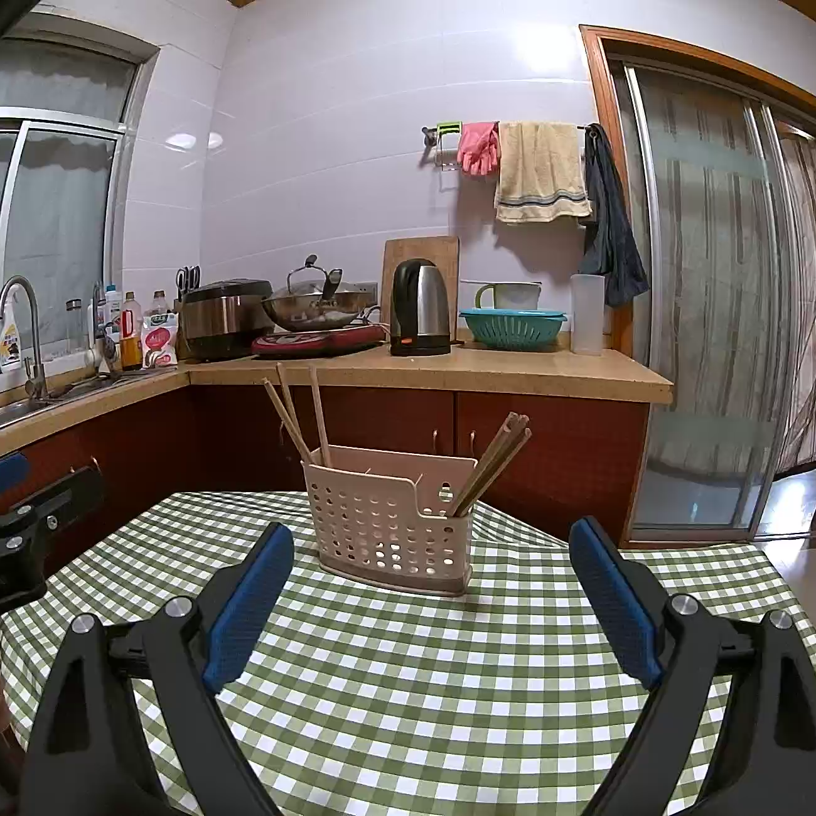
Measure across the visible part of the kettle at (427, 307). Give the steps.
Actual span ~ 13.6 cm
Edge pixels: (391, 307), (448, 307)
Span in the image = 448 - 391 = 57 px
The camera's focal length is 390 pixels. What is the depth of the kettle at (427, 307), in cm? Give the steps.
Depth = focal length * actual span / span in the image = 390 * 13.6 / 57 = 93.1 cm
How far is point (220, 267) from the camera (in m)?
1.410
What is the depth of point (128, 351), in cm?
99.1
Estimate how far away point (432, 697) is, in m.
0.269
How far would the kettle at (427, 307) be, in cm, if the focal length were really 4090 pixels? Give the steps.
Depth = focal length * actual span / span in the image = 4090 * 13.6 / 57 = 975.9 cm
